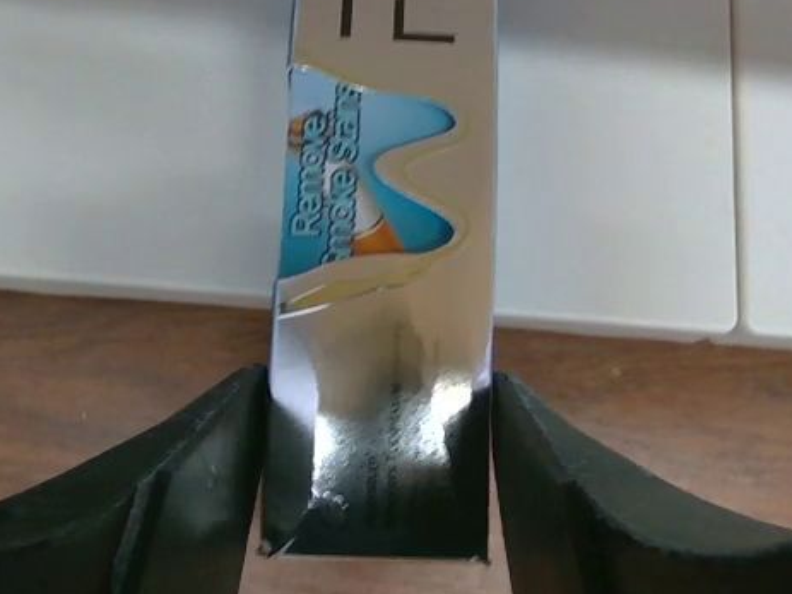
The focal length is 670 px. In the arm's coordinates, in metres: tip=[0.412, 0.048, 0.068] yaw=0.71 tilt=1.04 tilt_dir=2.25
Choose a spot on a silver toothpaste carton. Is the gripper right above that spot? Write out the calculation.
Silver toothpaste carton: pixel (375, 471)
Spot straight below the gripper: (377, 389)
Error right in the image ≈ -0.001 m
Error up in the image ≈ -0.016 m
Image right, in the arm's axes = (cos(yaw), sin(yaw)) = (cos(0.71), sin(0.71)) = (0.758, 0.652)
Image up, in the arm's axes = (-sin(yaw), cos(yaw)) = (-0.652, 0.758)
Move = error right × image right + error up × image up = -0.001 × (0.758, 0.652) + (-0.016) × (-0.652, 0.758) = (0.010, -0.013) m
New position = tip + move = (0.412, 0.048) + (0.010, -0.013) = (0.422, 0.035) m
Length of the move = √(0.010² + (-0.013)²) = 0.016 m
Lined up (within 0.02 m)? 0.016 < 0.02, so yes
